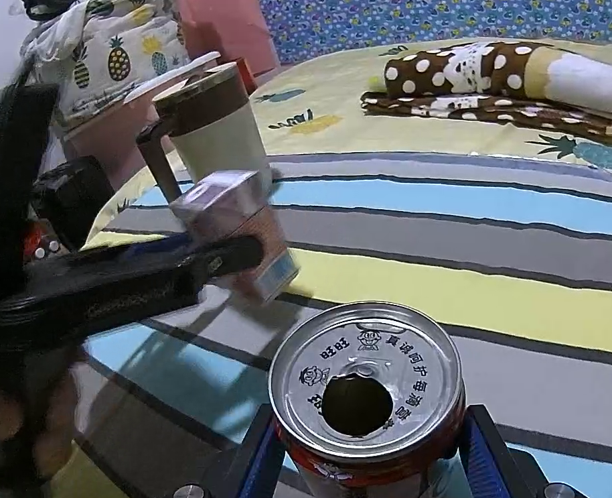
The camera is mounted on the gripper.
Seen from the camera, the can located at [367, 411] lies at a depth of 9.6 centimetres.
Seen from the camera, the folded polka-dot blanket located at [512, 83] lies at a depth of 55.3 centimetres.
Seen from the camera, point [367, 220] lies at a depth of 31.4 centimetres.
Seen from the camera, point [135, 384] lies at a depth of 24.8 centimetres.
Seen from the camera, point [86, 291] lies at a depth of 13.0 centimetres.
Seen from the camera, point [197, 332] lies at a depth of 27.1 centimetres.
